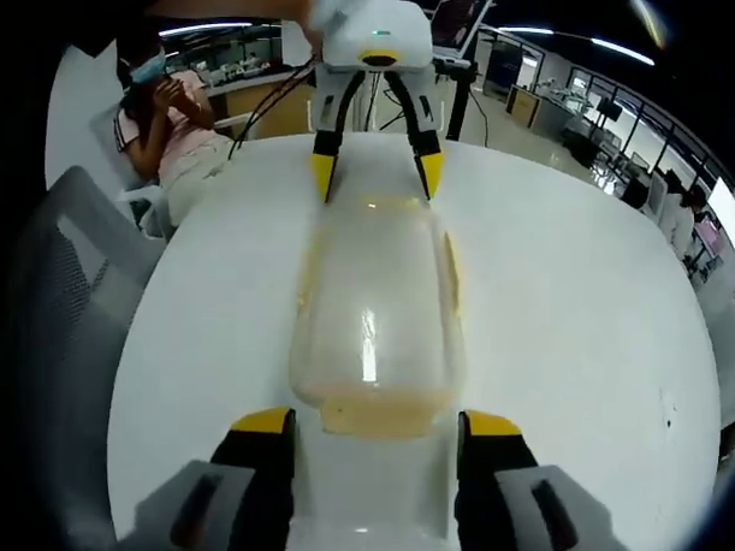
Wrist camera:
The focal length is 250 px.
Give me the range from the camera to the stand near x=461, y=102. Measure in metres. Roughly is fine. Approximately 0.52 m
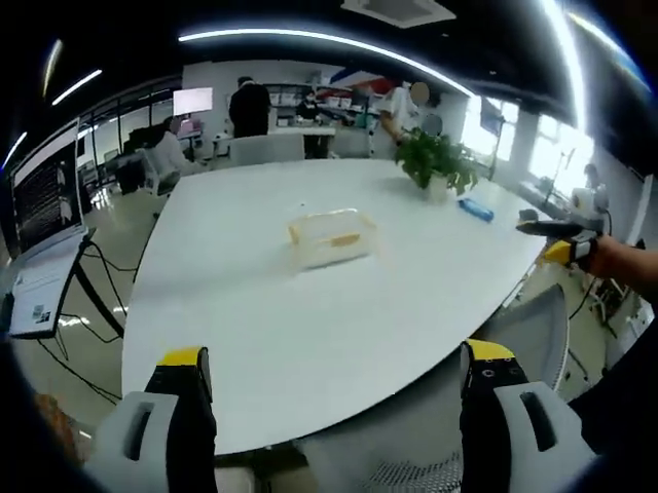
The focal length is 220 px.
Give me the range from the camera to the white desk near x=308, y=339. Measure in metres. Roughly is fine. Approximately 0.31 m
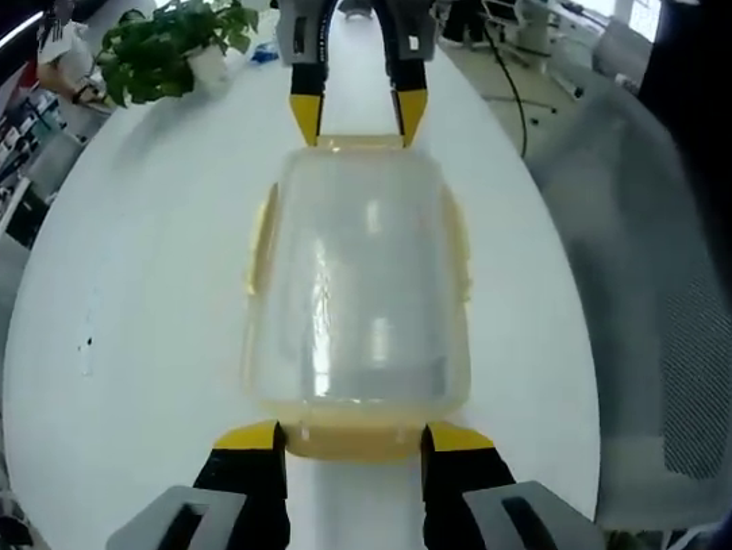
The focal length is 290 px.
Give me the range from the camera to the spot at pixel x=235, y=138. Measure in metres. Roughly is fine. Approximately 0.37 m
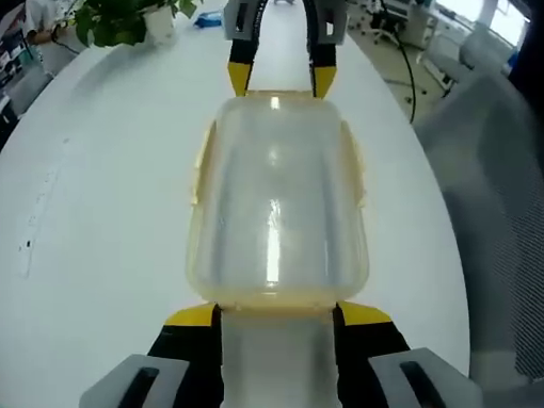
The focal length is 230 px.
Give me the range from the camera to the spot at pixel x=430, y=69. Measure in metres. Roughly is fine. Approximately 1.91 m
